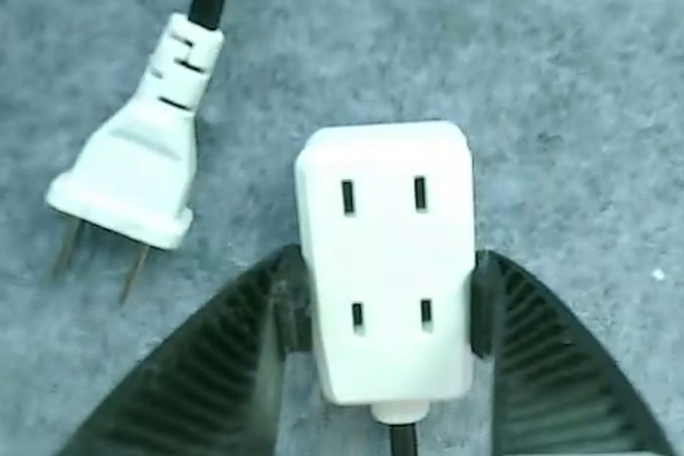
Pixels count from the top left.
If paper is unrolled rightward across the image from beyond both, which of the white outlet socket or the white two-prong plug vanishes under it second?
The white outlet socket.

In the camera image, which one lacks the other on its right side: the white two-prong plug or the white outlet socket?
The white outlet socket.

